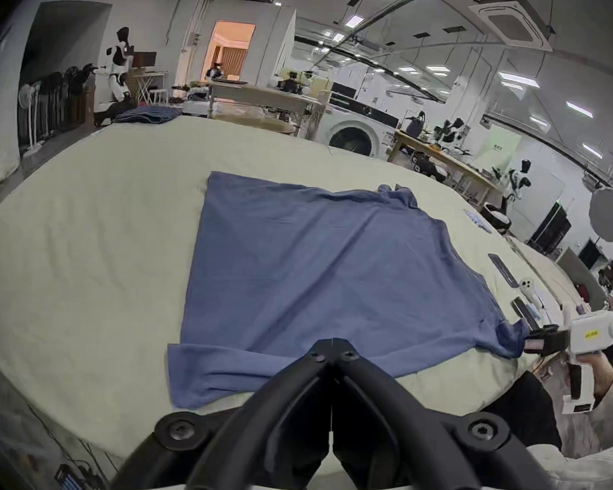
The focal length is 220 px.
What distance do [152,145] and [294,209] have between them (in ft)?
1.642

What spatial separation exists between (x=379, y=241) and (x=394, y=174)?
673mm

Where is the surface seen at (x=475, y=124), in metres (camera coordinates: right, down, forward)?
(5.359, -3.968, 4.842)

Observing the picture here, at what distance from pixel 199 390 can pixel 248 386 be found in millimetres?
49

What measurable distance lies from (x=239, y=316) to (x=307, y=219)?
25.4 cm

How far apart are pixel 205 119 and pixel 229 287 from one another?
37.73 inches

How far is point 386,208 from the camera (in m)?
0.596

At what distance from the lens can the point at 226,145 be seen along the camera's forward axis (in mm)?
652

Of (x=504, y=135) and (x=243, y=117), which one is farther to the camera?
(x=504, y=135)

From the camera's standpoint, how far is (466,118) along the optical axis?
15.675 ft

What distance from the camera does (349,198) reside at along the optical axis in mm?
562

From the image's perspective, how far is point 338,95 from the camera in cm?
129.6

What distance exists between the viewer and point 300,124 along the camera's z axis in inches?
65.76

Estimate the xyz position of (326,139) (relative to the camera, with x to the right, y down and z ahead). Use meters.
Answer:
(0.138, -0.803, 1.528)

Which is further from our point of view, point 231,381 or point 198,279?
point 198,279

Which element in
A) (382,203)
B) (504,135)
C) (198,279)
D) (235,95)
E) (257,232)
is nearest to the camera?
(198,279)

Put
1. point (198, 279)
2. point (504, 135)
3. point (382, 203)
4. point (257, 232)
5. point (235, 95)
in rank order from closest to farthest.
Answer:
1. point (198, 279)
2. point (257, 232)
3. point (382, 203)
4. point (235, 95)
5. point (504, 135)

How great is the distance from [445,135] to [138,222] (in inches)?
204.37

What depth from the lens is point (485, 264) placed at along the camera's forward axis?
55.8 cm

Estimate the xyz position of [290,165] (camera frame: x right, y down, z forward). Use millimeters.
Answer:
(-52, -249, 656)

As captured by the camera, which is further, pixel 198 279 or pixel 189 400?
pixel 198 279

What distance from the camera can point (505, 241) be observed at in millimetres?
849

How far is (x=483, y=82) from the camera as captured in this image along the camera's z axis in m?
3.865
